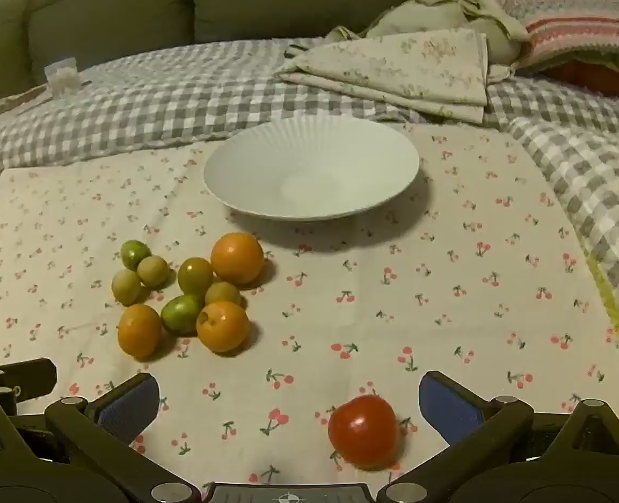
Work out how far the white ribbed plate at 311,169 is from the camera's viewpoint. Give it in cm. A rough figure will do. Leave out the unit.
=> 44
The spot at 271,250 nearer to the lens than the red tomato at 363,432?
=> no
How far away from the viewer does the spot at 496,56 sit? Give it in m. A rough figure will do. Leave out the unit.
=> 0.55
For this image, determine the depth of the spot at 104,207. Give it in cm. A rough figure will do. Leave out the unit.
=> 44
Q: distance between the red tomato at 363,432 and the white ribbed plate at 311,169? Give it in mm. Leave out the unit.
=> 312
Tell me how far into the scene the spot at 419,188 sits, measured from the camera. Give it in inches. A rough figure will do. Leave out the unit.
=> 16
